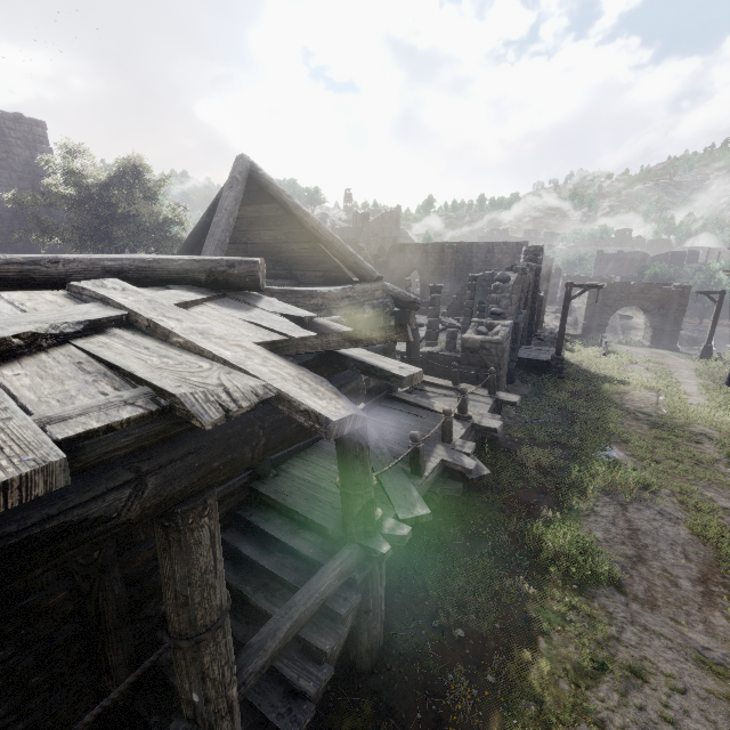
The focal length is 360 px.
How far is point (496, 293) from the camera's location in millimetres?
14586

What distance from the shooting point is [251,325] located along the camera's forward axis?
365 centimetres

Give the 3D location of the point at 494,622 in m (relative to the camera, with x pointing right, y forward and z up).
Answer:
(2.10, 5.92, -4.17)

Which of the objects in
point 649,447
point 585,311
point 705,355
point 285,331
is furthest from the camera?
point 585,311

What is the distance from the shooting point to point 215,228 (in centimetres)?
812

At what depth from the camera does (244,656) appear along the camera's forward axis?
3.28 meters

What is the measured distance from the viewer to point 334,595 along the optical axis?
4.48m

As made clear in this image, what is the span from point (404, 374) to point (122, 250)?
21529 millimetres

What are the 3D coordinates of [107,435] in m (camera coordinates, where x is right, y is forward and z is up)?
(-1.29, 1.83, -0.35)

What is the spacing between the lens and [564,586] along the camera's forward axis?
645 centimetres

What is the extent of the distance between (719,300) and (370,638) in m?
30.6

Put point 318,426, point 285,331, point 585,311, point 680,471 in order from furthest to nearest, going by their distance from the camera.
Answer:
point 585,311 → point 680,471 → point 285,331 → point 318,426

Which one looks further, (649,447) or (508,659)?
(649,447)

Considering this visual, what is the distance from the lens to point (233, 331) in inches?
133

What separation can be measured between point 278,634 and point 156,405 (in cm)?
283

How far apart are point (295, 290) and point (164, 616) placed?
4.86m

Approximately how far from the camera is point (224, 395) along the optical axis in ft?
6.88

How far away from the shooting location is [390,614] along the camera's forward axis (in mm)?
6082

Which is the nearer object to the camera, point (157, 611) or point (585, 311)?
point (157, 611)

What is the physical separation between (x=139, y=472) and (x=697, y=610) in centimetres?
854

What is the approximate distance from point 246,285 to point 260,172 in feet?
22.2

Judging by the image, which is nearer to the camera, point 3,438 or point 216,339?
point 3,438

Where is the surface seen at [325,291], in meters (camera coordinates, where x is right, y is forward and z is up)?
(-0.77, 7.12, 1.43)
